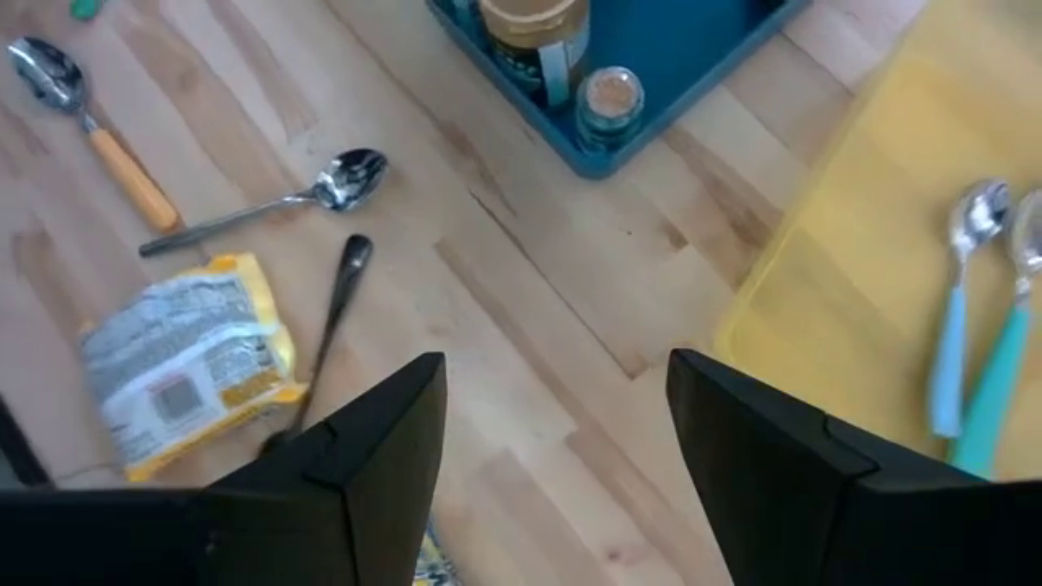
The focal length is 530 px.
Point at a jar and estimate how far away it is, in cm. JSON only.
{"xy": [538, 26], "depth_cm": 26.3}
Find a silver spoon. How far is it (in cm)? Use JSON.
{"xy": [979, 214], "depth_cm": 30.9}
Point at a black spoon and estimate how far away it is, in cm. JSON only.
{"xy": [355, 254], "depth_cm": 36.7}
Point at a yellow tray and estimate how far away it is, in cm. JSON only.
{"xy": [831, 326], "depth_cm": 32.8}
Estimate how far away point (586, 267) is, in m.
0.350
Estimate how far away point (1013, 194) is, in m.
0.321
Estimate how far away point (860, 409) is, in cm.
31.9
